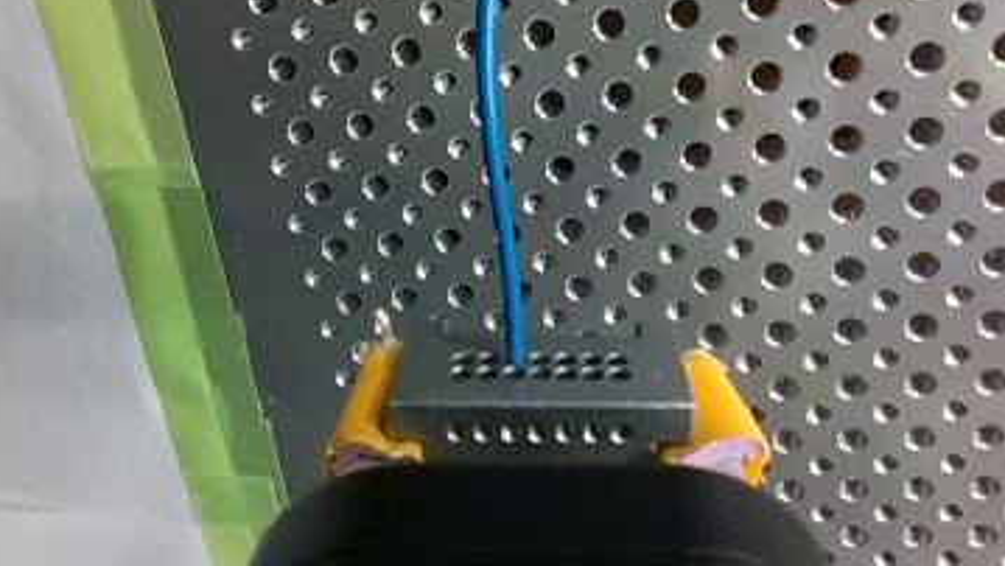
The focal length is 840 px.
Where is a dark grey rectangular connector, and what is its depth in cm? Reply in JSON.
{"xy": [594, 404], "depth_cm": 10.7}
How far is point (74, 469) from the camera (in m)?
0.355
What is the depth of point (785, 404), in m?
0.272
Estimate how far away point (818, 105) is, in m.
0.231
